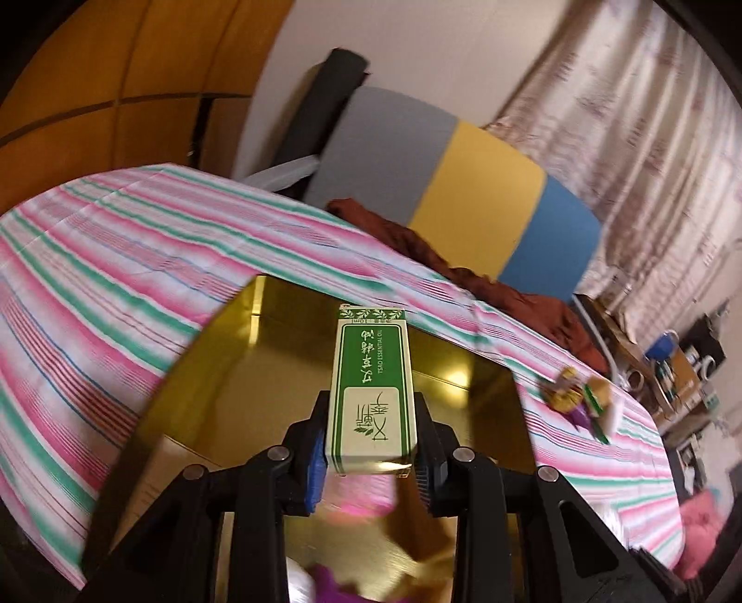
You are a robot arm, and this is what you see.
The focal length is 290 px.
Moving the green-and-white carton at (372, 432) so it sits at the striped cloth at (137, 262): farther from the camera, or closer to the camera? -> farther
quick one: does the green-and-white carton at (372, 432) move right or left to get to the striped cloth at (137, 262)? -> left
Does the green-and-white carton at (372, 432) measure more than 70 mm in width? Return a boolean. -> False
